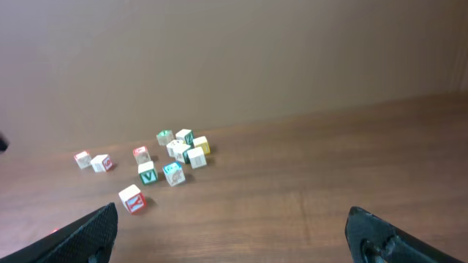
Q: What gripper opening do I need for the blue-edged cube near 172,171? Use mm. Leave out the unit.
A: 31
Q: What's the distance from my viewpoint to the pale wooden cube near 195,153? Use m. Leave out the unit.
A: 0.478
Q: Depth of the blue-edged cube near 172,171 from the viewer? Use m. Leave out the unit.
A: 0.432
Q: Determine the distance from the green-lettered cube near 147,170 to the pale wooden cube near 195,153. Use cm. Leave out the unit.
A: 9.7
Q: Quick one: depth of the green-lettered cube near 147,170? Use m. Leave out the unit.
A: 0.453
